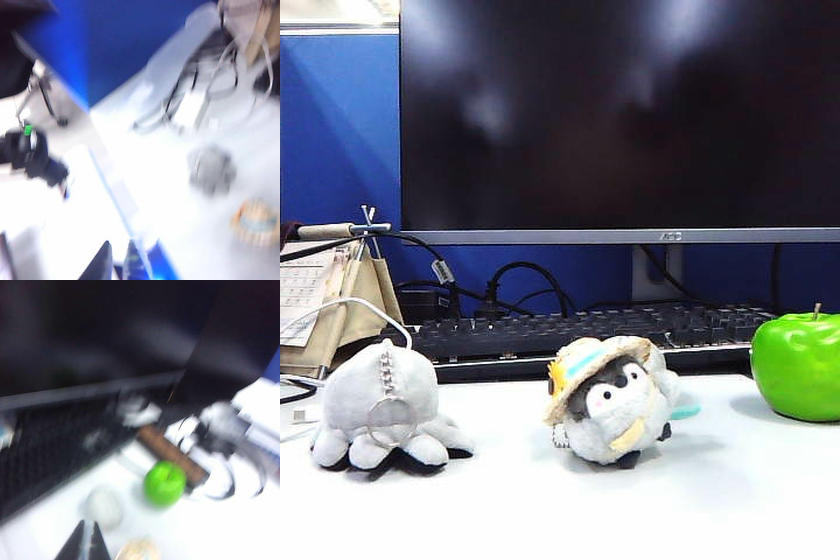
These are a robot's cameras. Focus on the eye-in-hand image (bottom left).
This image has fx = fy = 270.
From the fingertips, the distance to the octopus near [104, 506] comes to 0.40 meters.
